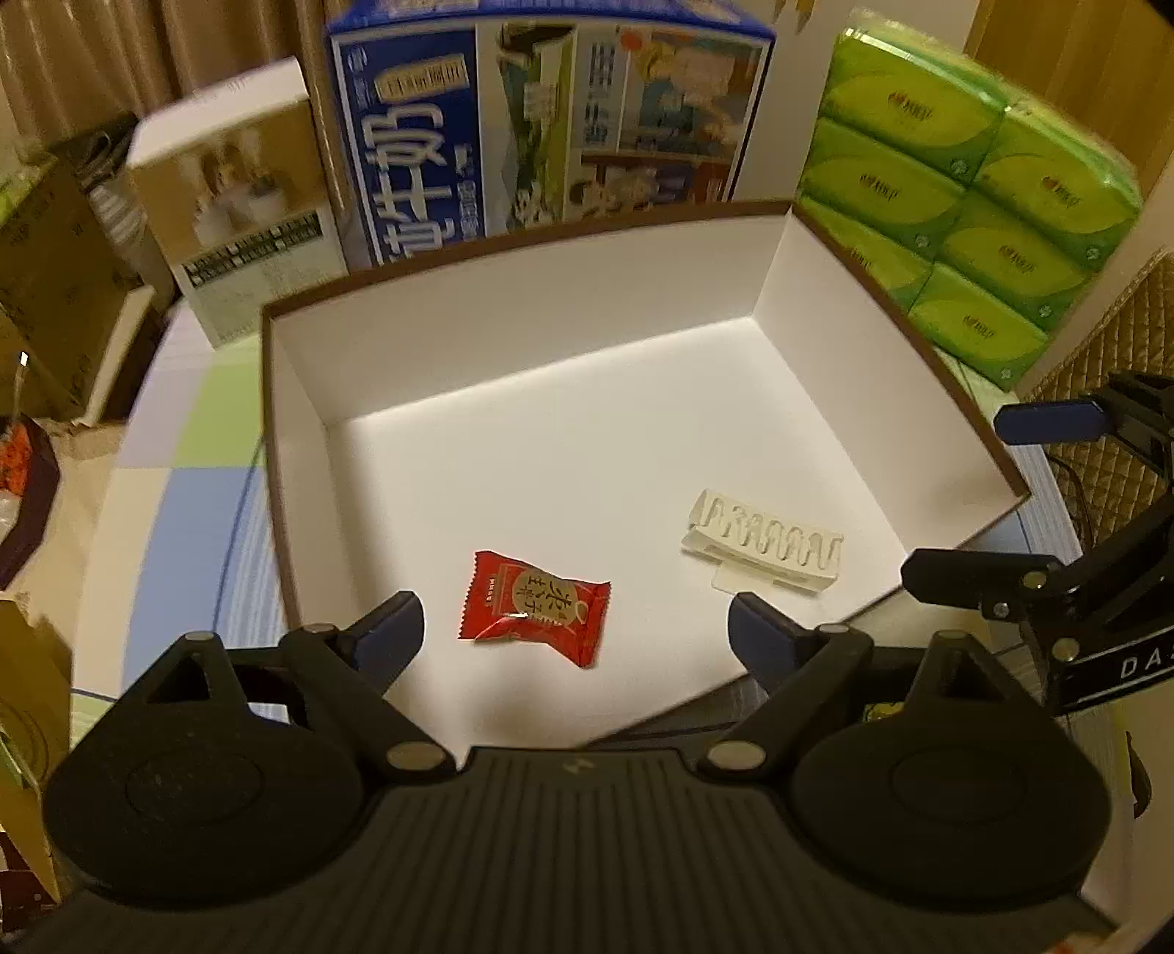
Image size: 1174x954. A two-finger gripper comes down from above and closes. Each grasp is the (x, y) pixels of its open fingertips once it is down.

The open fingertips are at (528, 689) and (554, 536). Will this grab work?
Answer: Yes

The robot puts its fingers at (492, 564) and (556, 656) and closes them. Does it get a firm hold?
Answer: No

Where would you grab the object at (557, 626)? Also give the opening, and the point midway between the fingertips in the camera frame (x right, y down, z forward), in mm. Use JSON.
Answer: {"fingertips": [[527, 660], [550, 558]], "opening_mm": 59, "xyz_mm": [-20, 75, 283]}

